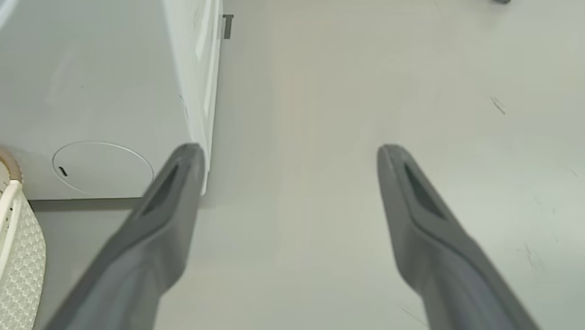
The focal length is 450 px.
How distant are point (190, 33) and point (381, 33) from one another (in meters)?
0.49

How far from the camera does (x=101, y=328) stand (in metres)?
0.06

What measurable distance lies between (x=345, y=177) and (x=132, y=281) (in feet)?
1.76

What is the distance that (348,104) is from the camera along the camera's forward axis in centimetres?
70.2

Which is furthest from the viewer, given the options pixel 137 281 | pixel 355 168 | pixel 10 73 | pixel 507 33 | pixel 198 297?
pixel 507 33

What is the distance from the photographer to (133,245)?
7.8 centimetres

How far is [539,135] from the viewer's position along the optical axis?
66.8cm

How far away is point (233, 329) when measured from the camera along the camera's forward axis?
458 mm

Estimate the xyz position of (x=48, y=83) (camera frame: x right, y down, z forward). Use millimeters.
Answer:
(-217, -72, 381)

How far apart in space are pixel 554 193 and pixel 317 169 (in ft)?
1.02

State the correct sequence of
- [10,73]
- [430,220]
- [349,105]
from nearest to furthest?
1. [430,220]
2. [10,73]
3. [349,105]

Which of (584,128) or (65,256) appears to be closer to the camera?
(65,256)

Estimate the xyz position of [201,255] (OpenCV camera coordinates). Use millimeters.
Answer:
(-106, 104, 513)

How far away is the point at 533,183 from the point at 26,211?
610 millimetres

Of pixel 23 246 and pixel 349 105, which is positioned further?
pixel 349 105

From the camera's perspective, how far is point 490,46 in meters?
0.82

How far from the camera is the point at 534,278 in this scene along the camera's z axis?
51.1 cm

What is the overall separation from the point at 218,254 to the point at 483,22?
69.8 centimetres

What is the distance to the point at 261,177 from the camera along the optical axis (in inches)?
23.45

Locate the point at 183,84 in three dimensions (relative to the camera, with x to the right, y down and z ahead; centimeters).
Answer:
(-10.1, -7.5, 40.4)

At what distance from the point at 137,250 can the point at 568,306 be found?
541mm

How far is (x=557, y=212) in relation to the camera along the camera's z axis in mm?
573

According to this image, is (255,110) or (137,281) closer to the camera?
(137,281)
